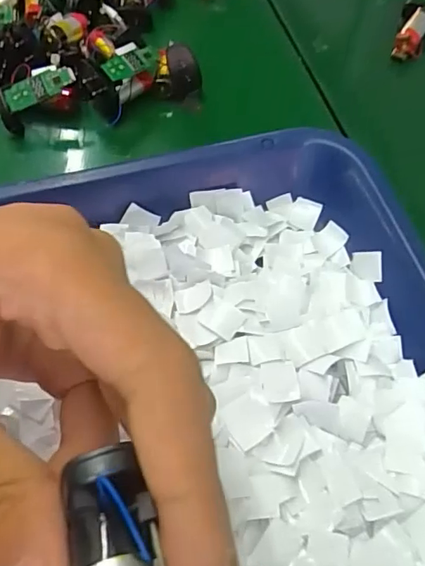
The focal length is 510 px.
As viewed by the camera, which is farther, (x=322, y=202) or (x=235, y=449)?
(x=322, y=202)

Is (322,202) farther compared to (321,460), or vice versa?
(322,202)

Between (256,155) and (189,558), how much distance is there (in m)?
0.223

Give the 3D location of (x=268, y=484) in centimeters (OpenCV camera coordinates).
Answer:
(2.2, 8.0, 20.8)

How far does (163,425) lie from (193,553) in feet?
0.072

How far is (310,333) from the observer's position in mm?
237

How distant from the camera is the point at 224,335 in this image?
0.236 meters

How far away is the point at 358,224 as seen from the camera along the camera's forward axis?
0.866ft

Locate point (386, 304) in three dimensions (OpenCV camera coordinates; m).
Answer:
(0.085, 0.010, 0.247)

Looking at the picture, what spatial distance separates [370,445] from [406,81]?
1526 mm

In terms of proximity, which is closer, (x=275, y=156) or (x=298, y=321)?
(x=298, y=321)

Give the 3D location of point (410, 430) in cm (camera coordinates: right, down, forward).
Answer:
(8.3, 6.1, 21.6)

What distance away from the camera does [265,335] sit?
0.237 meters

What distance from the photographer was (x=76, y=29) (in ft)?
1.075

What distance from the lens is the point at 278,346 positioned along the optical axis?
234 mm

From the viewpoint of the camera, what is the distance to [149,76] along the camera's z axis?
331mm

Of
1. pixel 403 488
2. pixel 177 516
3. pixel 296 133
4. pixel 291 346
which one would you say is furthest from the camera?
pixel 296 133

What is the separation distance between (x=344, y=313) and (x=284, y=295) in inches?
1.15

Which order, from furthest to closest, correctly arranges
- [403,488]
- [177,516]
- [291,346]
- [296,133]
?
1. [296,133]
2. [291,346]
3. [403,488]
4. [177,516]

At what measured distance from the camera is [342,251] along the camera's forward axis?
0.269 m

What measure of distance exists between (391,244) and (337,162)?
5.6 cm

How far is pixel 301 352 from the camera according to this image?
0.232 metres

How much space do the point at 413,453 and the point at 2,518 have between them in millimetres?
167
